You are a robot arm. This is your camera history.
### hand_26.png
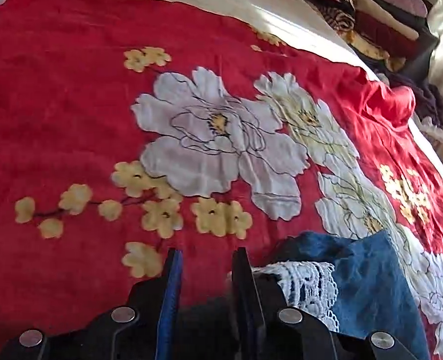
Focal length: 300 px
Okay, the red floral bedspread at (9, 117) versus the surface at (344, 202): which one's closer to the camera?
red floral bedspread at (9, 117)
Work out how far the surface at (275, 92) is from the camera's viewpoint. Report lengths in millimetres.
348
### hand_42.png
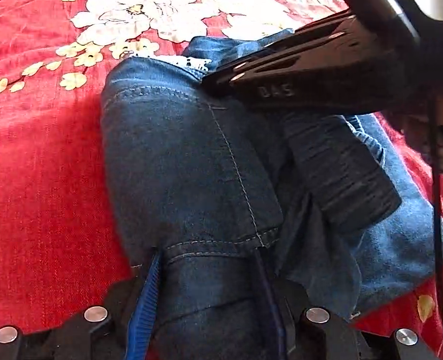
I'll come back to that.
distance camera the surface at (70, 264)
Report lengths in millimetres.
128
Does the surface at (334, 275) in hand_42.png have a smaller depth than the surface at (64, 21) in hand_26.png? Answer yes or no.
Yes
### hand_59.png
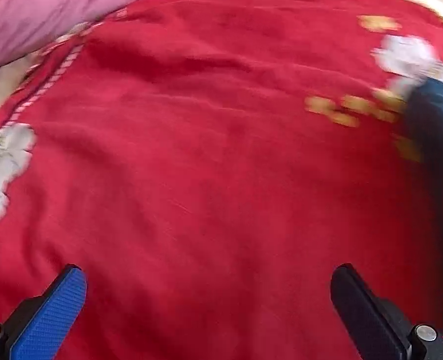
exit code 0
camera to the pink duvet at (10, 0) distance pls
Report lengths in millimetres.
219
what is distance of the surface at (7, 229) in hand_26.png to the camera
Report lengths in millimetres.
140
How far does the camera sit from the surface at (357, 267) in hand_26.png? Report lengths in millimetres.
193
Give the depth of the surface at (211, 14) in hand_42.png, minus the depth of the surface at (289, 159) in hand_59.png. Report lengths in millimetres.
119
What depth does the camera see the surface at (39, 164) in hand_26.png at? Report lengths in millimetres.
171
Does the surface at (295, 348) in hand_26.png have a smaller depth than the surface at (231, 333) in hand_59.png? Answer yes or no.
Yes
